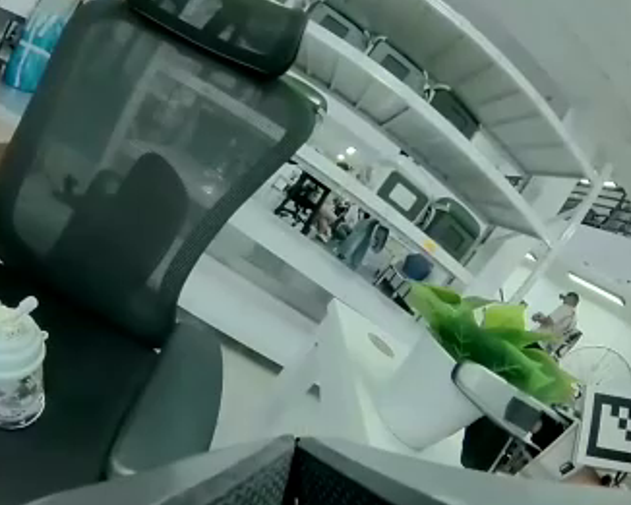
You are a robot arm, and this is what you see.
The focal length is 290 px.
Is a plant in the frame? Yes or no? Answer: Yes.
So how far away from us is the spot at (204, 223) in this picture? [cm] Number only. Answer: 46.9
